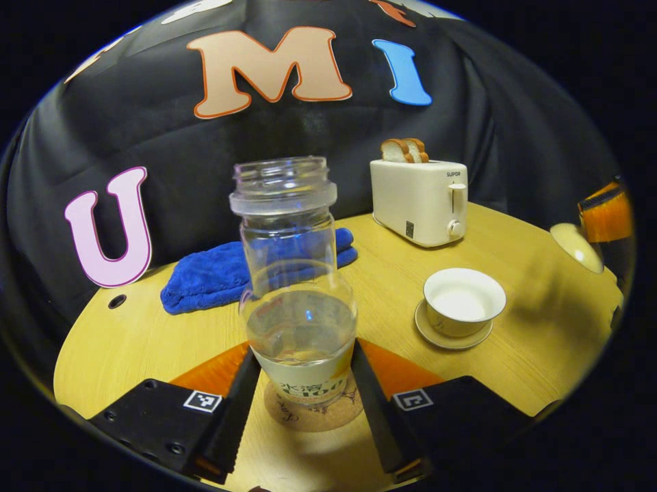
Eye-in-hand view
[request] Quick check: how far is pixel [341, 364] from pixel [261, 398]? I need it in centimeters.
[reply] 11.5 cm
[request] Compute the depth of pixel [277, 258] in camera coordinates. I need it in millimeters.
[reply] 82 mm
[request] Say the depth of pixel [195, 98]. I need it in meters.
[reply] 0.291 m
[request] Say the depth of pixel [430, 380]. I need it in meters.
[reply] 0.078 m
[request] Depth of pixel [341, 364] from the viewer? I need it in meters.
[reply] 0.107 m
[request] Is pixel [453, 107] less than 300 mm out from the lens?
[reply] No
